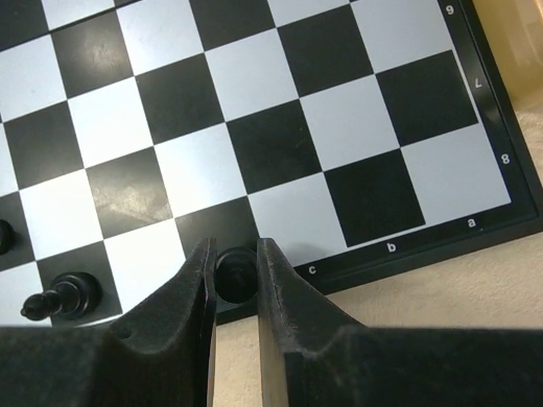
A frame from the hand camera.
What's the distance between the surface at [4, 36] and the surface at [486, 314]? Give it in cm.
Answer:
around 23.9 cm
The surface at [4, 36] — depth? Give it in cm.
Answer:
around 19.3 cm
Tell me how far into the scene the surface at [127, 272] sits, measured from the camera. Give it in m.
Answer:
around 0.183 m
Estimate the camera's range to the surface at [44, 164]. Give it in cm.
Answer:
around 18.8 cm
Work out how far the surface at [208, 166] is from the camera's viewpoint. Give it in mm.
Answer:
around 185 mm
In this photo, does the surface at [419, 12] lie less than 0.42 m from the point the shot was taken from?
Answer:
yep
